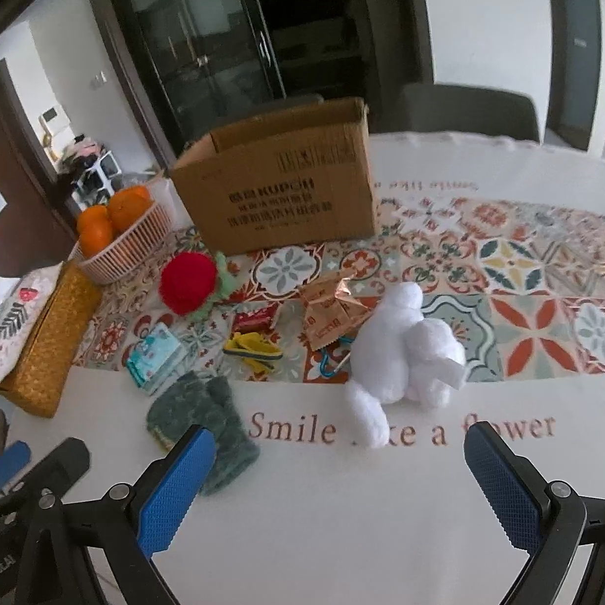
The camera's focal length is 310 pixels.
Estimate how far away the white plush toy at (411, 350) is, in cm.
22.9
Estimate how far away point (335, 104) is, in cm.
32.5
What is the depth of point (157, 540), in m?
0.06
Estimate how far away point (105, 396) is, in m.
0.31
